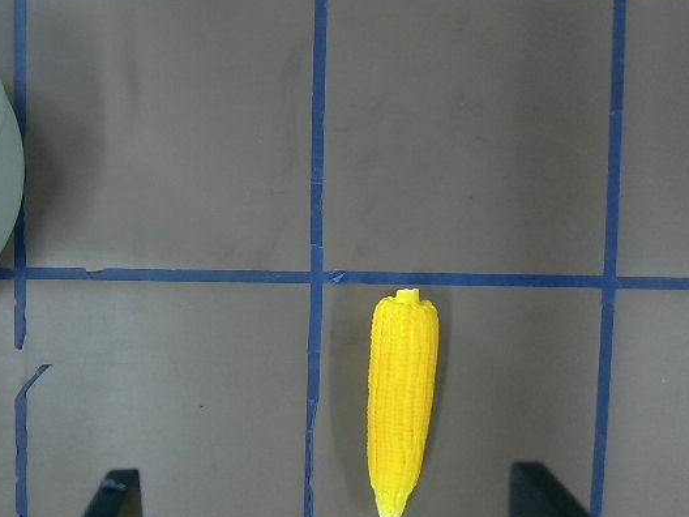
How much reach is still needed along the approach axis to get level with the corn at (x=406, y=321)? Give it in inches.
11.4 inches

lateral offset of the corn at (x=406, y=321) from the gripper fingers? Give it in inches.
right by 3.2 inches

